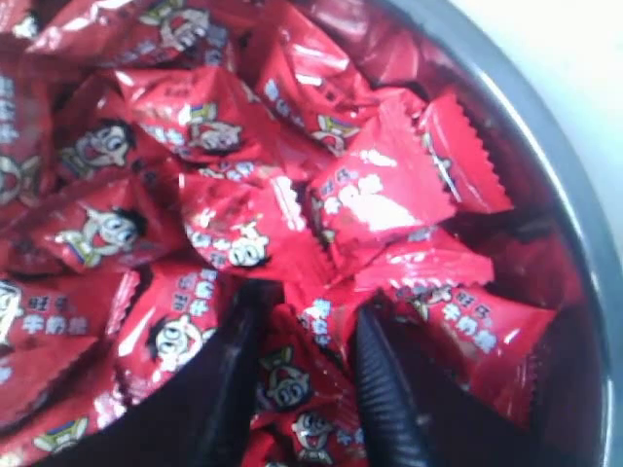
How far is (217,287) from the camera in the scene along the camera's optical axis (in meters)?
0.11

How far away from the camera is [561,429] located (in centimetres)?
12.0

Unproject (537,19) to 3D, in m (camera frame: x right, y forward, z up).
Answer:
(0.063, 0.134, 0.054)

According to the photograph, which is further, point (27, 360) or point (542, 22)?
point (542, 22)

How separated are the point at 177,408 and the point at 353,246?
48mm

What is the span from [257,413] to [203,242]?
0.136ft

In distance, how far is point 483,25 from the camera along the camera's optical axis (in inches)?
5.26

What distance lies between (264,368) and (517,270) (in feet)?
0.22

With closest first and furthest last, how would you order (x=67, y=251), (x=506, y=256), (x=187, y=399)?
(x=187, y=399) → (x=67, y=251) → (x=506, y=256)

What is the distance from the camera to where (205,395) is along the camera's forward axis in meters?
0.08

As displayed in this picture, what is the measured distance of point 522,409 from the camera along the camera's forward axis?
128mm

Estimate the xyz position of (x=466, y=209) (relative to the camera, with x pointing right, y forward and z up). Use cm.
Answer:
(3.8, 11.6, 0.1)

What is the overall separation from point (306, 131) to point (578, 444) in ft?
0.33

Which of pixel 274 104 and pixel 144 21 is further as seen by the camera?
pixel 274 104

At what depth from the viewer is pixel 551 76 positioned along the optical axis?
137mm

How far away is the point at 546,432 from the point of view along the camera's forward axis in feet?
0.41

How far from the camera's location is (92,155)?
0.351ft

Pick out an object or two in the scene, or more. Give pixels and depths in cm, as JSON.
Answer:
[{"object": "red candies", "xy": [375, 199], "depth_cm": 10.0}]
